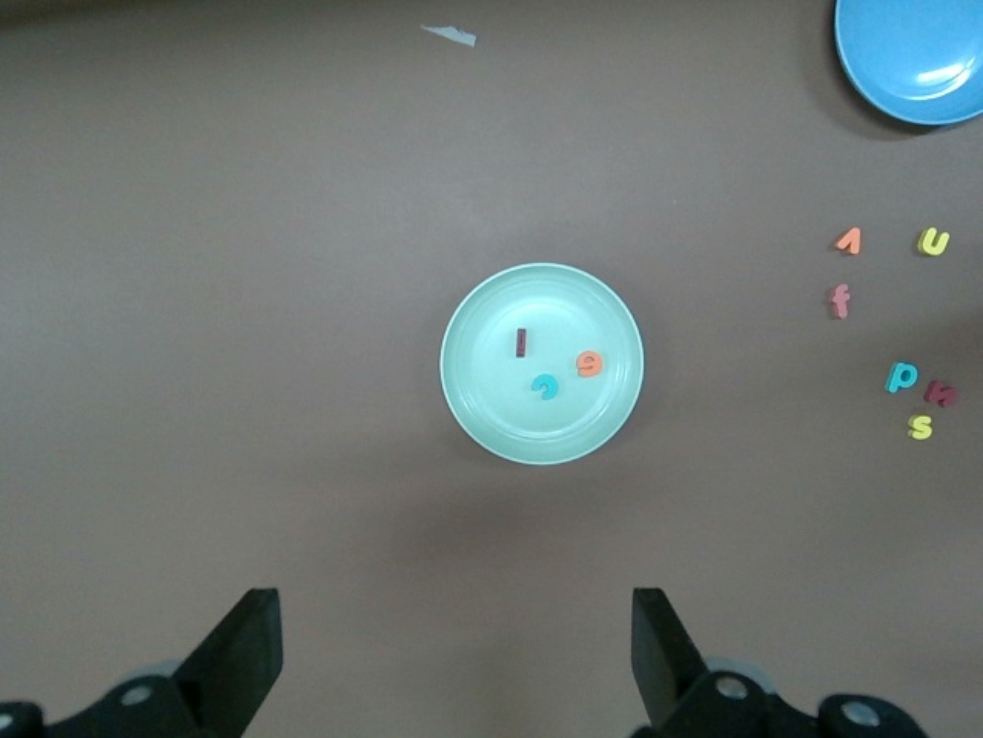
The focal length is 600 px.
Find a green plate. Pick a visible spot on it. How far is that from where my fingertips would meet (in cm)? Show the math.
Where the fingertips would meet: at (459, 601), depth ~ 16.4 cm
Green plate: at (492, 409), depth ~ 60.2 cm
Ahead = object depth - fingertip depth = 60.2 - 16.4 = 43.8 cm
Right of the fingertips ~ 0.6 cm
Down from the fingertips ~ -2.8 cm
Distance = sqrt(ahead**2 + right**2 + down**2) = sqrt(43.8**2 + 0.6**2 + (-2.8)**2) = 43.9 cm
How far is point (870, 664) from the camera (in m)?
0.647
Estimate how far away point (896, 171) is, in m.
0.583
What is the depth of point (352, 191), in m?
0.582
